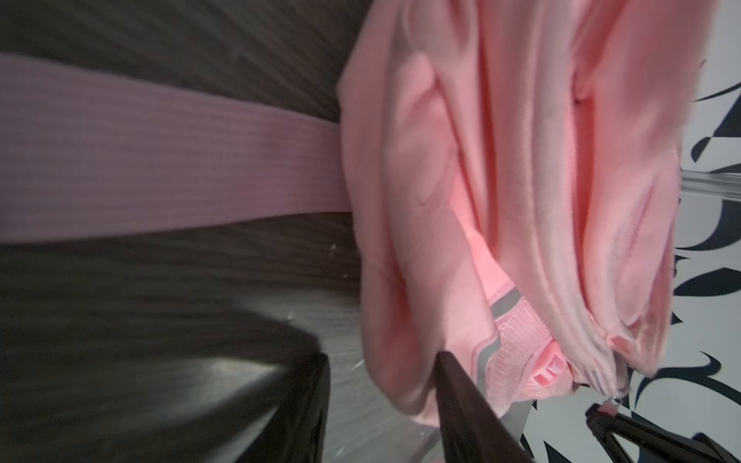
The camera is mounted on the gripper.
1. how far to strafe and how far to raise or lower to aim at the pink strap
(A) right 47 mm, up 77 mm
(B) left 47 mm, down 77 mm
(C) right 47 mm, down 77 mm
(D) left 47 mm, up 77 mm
D
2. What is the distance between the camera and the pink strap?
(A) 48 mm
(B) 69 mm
A
